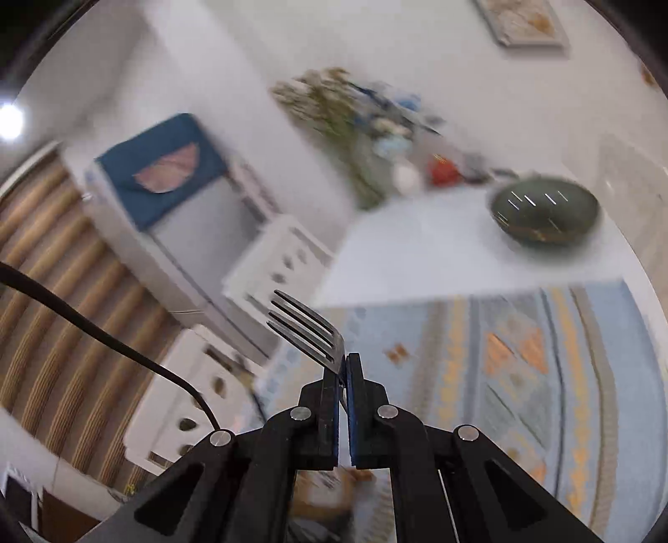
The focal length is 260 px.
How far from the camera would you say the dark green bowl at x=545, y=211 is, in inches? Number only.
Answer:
15.6
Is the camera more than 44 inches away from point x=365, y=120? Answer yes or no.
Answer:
no
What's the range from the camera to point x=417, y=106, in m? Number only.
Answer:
0.574
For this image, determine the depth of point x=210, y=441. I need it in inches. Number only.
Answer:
2.5
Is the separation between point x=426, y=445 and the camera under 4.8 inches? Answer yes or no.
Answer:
yes
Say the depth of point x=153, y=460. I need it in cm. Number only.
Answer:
35.0
